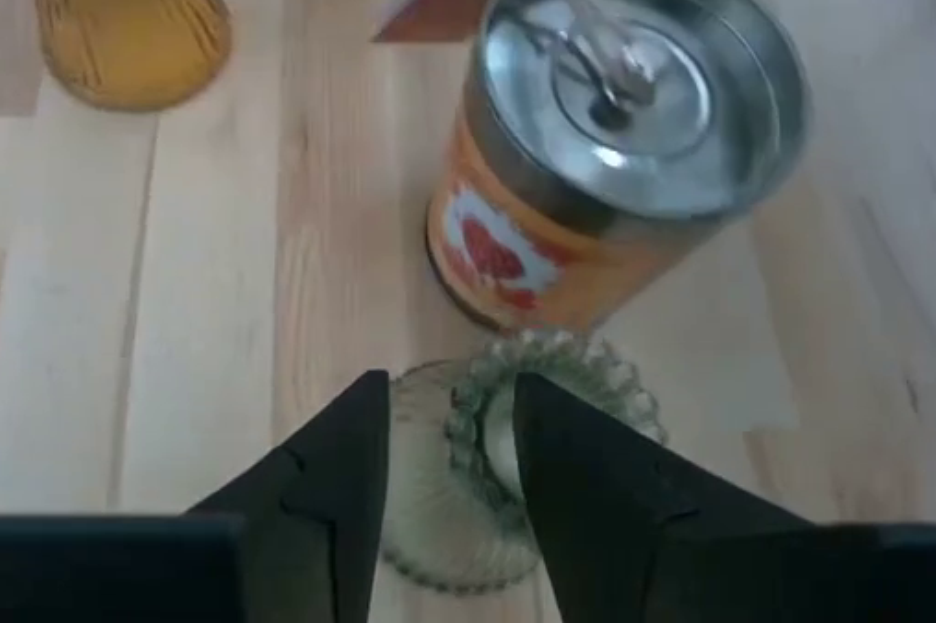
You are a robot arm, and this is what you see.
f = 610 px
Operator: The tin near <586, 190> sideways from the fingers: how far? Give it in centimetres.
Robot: That's 2.6 cm to the right.
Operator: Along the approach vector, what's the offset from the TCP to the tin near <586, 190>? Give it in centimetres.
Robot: 2.2 cm ahead.
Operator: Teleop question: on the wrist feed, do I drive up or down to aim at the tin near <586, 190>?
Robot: Up, in the camera frame.
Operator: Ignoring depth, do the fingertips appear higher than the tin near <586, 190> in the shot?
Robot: No.
